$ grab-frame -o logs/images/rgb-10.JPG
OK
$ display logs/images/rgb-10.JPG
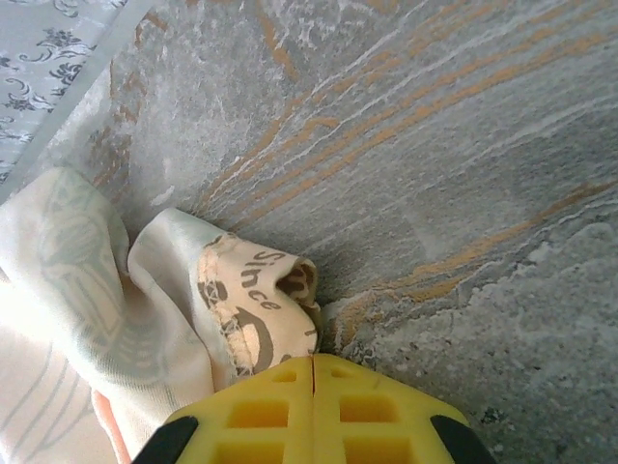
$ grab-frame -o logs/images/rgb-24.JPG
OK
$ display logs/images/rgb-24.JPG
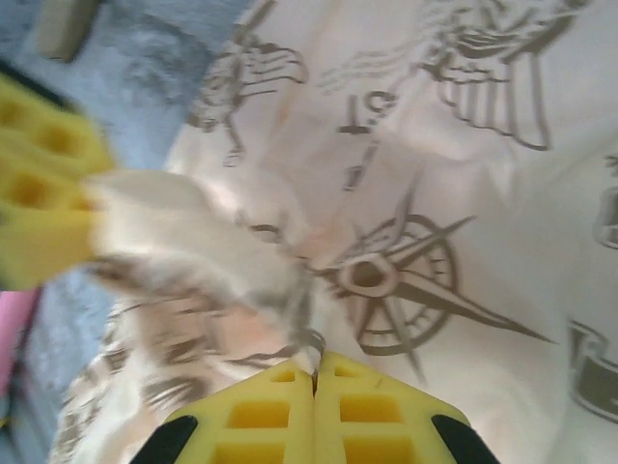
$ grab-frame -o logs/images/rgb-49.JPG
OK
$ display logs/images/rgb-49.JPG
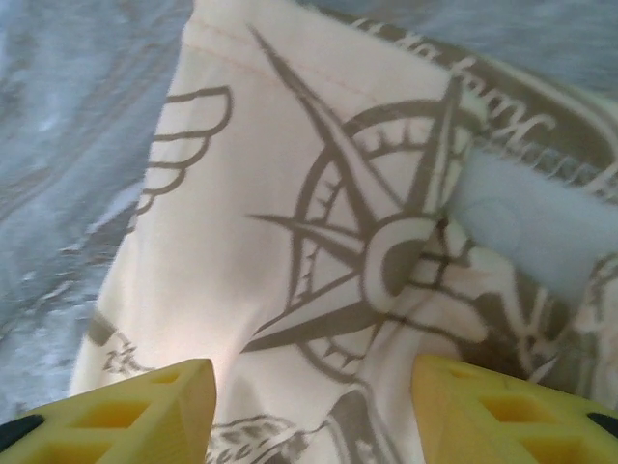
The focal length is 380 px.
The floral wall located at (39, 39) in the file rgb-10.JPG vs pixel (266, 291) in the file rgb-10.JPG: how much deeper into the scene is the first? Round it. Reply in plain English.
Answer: 7 centimetres behind.
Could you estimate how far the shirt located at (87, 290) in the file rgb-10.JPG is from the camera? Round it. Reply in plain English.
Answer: The depth is 11 centimetres.
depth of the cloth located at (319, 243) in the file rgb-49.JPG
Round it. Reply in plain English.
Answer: It's roughly 10 centimetres from the lens.
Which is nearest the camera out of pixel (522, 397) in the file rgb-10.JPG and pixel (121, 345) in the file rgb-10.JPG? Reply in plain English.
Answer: Pixel (522, 397) in the file rgb-10.JPG is nearer the lens.
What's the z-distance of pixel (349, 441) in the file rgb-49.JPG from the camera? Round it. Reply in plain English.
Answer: The depth is 10 centimetres.
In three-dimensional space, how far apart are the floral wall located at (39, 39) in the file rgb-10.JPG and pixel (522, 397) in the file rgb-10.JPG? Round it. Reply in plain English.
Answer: Roughly 20 centimetres in a straight line.
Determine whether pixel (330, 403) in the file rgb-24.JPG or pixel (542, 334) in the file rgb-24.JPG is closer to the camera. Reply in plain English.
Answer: Pixel (330, 403) in the file rgb-24.JPG is closer.
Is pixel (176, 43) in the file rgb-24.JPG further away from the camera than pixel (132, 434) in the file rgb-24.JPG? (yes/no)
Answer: yes
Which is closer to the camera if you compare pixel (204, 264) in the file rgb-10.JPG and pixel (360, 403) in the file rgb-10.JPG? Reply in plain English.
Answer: Pixel (360, 403) in the file rgb-10.JPG is nearer.
